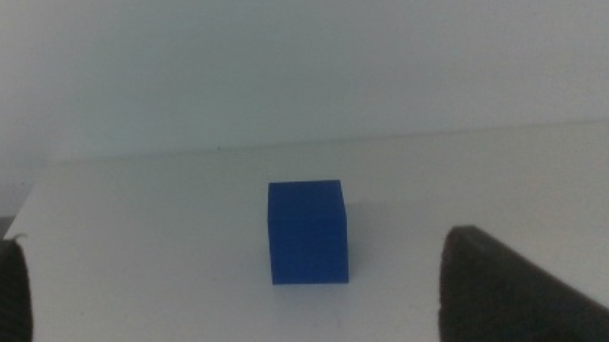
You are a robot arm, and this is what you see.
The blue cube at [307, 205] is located 13 in from the end effector's fingertips.
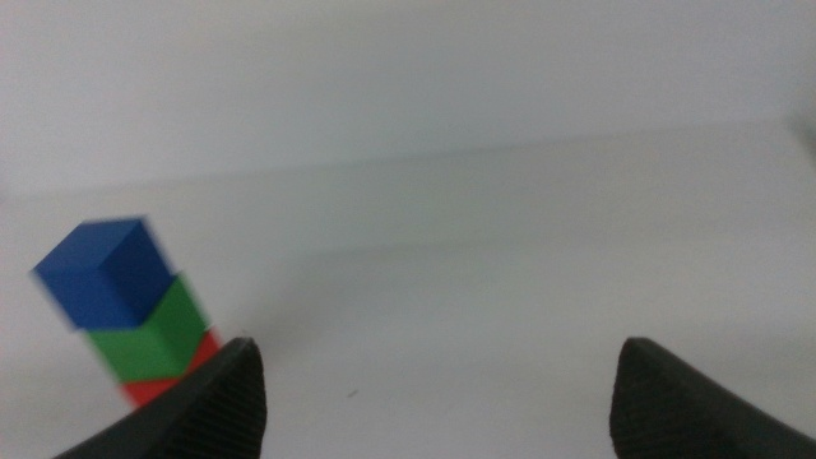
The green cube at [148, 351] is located 12 in from the end effector's fingertips.
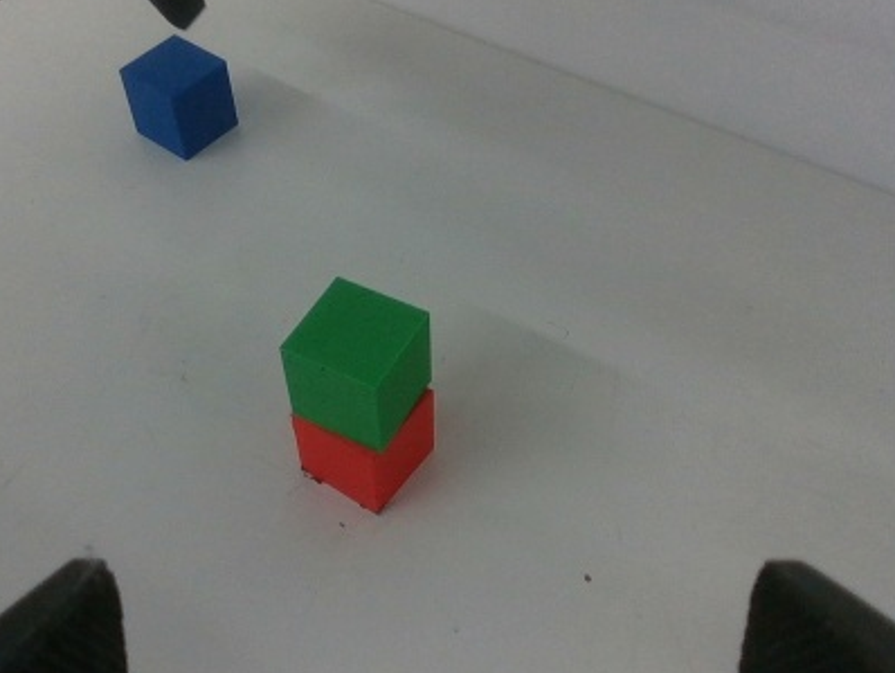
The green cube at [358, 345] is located 13 in from the end effector's fingertips.
